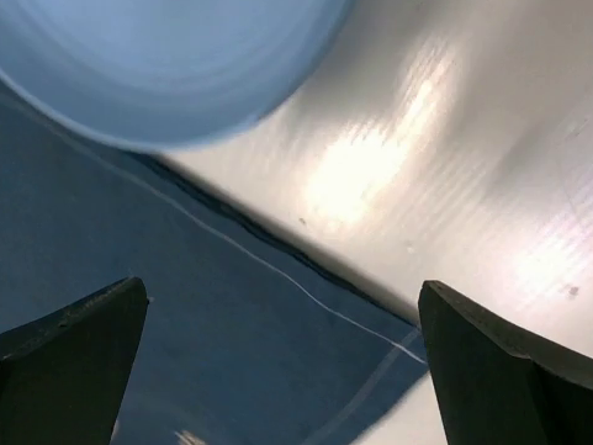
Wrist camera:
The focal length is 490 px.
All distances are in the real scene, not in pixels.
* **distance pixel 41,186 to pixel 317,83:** 0.182 m
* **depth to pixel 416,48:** 0.158 m
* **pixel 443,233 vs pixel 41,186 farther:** pixel 41,186
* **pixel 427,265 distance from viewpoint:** 0.199 m
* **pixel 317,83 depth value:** 0.178 m
